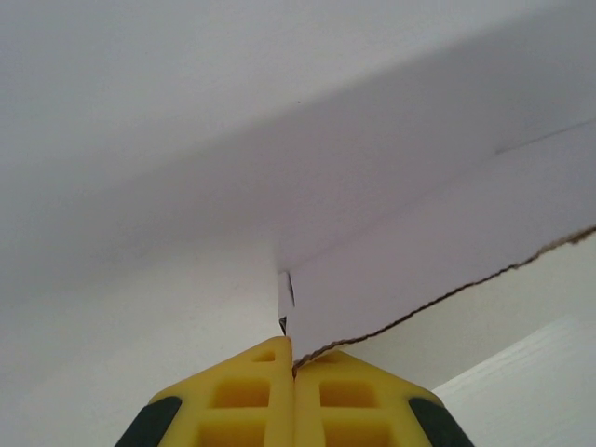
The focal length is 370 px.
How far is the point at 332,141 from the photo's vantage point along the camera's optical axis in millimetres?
210

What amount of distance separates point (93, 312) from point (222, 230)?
84mm

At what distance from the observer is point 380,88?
8.35 inches

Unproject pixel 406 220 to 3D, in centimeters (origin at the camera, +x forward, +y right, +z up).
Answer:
(21.0, 6.4, 0.2)

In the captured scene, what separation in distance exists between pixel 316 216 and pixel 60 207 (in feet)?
0.465

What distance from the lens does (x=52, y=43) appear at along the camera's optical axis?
20.0 cm

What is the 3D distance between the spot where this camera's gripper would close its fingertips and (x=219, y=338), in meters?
0.124

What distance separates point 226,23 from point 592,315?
27.4cm

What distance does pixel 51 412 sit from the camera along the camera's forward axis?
0.199m

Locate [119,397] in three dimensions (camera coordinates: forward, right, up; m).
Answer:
(0.201, -0.097, -0.096)

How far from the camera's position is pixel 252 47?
0.207 metres

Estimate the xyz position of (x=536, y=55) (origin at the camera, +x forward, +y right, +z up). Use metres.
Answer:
(0.218, 0.146, 0.102)

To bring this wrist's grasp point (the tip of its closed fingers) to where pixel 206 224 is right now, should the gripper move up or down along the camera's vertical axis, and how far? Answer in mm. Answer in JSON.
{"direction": "up", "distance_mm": 34}

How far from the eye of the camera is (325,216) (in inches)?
8.26

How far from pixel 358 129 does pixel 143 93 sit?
123 millimetres

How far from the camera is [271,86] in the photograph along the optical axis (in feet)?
0.682

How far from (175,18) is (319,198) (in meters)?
0.131

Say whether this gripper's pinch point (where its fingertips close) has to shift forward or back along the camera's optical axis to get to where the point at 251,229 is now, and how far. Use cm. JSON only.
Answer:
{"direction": "forward", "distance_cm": 11.4}

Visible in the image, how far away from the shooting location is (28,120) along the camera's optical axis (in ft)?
0.652

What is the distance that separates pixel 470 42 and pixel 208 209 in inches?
7.23

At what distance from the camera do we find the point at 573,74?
220 mm

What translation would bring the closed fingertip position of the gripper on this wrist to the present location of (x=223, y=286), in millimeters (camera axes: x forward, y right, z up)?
(113, -42, -1)
